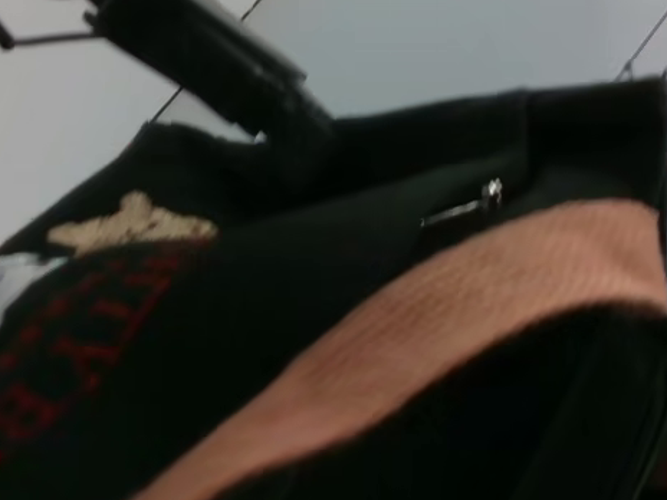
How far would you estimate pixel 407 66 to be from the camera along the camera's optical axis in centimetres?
78.3

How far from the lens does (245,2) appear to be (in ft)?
2.92

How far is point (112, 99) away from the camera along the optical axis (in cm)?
82.3

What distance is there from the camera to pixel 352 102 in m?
0.79

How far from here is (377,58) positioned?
802mm

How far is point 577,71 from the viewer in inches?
28.00

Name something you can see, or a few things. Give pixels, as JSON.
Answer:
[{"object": "strap", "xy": [472, 299]}, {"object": "fabric", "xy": [384, 164]}]

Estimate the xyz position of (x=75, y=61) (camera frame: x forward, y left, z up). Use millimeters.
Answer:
(792, 230, 169)

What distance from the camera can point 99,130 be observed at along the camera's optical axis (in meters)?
0.83

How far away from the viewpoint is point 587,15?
0.73 m

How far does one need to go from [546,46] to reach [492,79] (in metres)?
0.05

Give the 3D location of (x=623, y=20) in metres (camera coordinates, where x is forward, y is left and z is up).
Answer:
(0.719, -0.241, 0.191)
